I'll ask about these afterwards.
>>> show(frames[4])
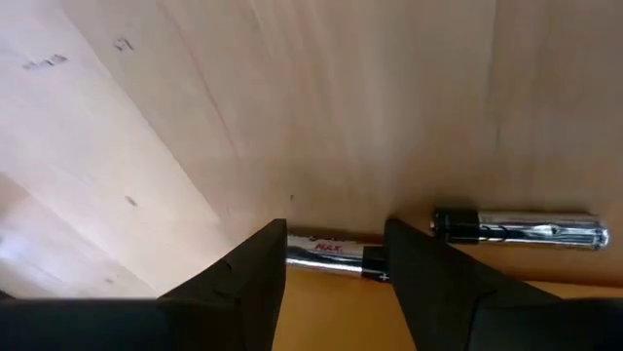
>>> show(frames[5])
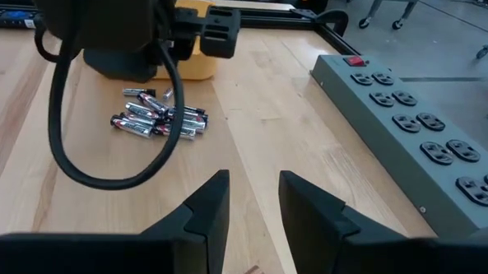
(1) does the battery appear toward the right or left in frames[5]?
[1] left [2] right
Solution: [1]
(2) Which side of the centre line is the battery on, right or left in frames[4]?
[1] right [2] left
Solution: [1]
